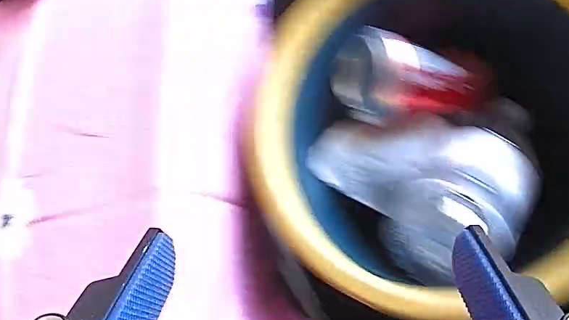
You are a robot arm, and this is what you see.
For a 3 cm opening, is the red cola can located at (414, 80) narrow enough? (Y/N)
Answer: N.
Quick question, how long is the red cola can located at (414, 80)?
Answer: It comes to about 10.3 cm.
